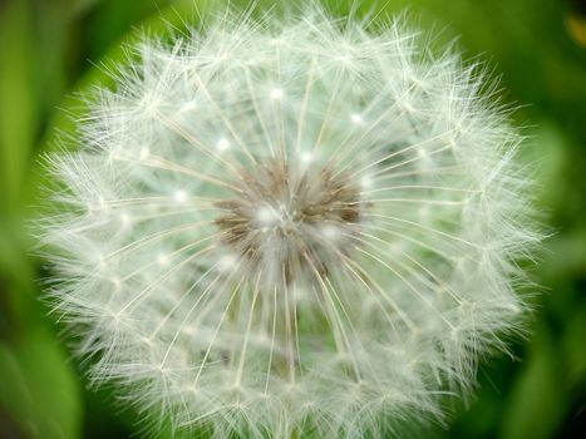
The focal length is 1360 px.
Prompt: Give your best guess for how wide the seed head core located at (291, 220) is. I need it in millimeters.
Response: 13 mm

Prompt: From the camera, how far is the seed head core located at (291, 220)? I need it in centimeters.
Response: 12.3 cm

